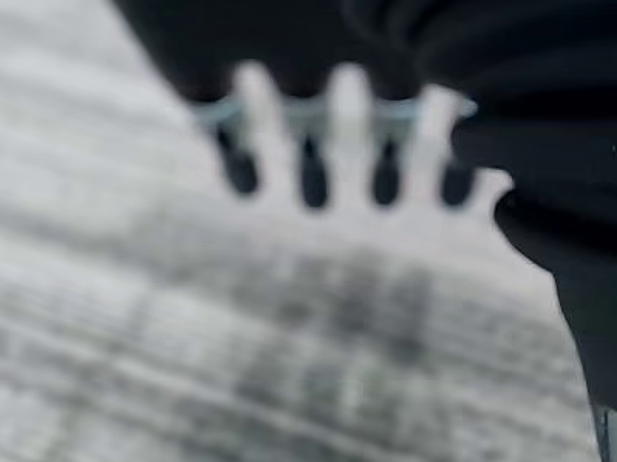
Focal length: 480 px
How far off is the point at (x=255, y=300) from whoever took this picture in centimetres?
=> The depth is 26.5cm.
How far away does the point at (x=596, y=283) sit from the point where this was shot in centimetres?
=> 6.6cm from the camera.
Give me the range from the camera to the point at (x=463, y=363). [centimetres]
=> 23.3cm, roughly.
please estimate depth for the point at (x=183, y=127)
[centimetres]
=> Looks like 35.7cm.
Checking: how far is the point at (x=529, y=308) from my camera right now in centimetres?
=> Around 25.0cm.
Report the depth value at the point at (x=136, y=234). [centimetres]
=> Depth: 29.8cm.
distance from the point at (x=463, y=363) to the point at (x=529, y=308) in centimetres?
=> I get 5.3cm.
